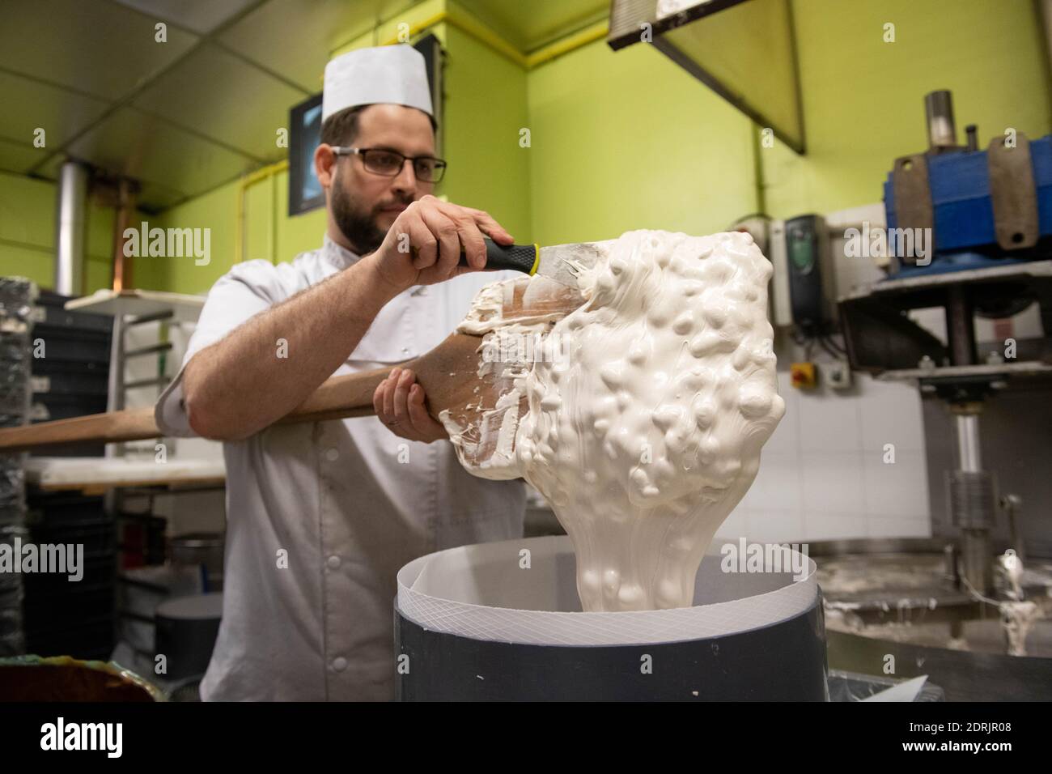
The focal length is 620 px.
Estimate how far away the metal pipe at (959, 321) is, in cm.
132.3
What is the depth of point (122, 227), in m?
2.06
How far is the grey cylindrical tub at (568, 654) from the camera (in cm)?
46.9
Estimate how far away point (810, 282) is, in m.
1.92
